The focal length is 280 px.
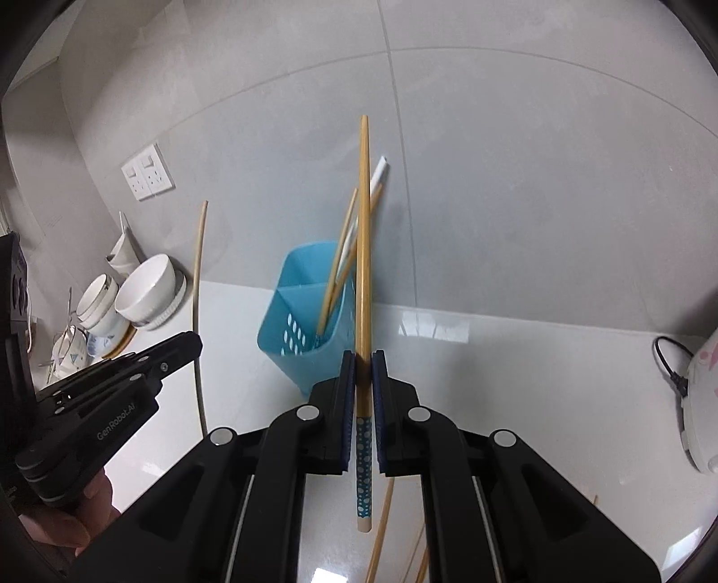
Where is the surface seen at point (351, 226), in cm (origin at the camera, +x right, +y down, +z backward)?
(-1.5, -6.5, -26.8)

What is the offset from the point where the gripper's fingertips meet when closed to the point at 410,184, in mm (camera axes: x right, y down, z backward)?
(44, -146, -135)

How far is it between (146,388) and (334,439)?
93 millimetres

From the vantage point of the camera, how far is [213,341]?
424mm

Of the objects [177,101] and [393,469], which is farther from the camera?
[177,101]

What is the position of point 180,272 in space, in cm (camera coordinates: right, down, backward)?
(-43.6, -4.5, -54.2)

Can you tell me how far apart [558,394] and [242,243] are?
508 mm

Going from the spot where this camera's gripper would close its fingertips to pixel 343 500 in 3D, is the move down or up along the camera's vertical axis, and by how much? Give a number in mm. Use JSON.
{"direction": "down", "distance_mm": 188}

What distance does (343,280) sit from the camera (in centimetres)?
27.7

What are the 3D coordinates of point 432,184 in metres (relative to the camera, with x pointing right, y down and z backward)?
(0.066, -0.107, -0.256)

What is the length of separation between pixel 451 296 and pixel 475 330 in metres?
0.060

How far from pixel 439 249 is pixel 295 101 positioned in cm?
23.0

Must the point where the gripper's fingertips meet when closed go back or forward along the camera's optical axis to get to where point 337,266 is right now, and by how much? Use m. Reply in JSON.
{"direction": "forward", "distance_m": 0.144}

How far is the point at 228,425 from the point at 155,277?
426 millimetres

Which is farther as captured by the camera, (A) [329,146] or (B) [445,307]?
(B) [445,307]

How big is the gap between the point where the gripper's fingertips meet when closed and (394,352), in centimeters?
23.8

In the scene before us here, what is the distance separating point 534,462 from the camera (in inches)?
1.94

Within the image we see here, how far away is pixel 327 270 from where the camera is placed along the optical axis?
1.158 ft

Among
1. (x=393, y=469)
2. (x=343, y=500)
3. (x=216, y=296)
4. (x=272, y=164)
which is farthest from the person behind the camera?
(x=216, y=296)

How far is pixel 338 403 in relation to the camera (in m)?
0.081

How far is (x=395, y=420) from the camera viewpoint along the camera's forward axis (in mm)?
73

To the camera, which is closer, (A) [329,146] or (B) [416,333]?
(A) [329,146]

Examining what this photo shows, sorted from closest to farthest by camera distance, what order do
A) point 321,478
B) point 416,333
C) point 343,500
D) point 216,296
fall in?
1. point 343,500
2. point 321,478
3. point 416,333
4. point 216,296

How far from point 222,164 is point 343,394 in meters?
0.351

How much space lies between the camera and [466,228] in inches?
11.04

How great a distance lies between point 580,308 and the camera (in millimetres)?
297

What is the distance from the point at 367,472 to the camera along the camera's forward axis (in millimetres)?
104
